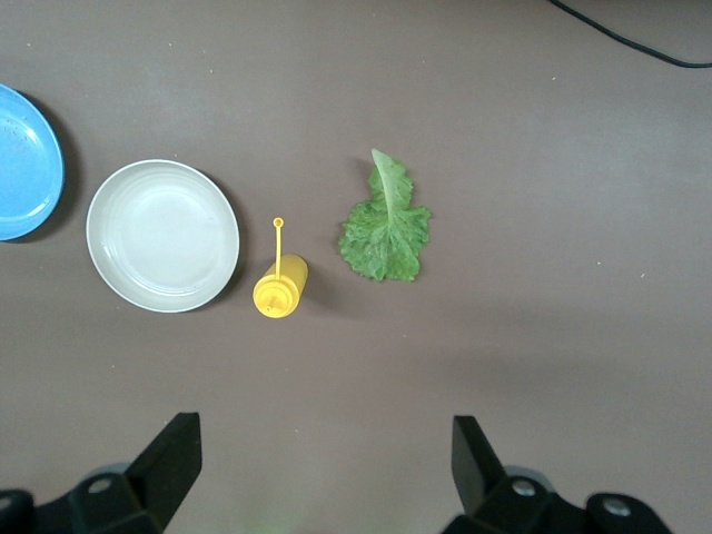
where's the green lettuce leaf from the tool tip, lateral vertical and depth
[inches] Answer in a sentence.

Measured from the fingertips in the gripper frame, the green lettuce leaf lies 2.0 inches to the right, 2.6 inches up and 15.7 inches forward.

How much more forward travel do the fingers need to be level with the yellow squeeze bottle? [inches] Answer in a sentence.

The axial distance from the jaws to the yellow squeeze bottle is 10.9 inches.

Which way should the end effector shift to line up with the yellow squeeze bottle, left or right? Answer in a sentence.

In the photo, the yellow squeeze bottle is found to the left of the gripper.

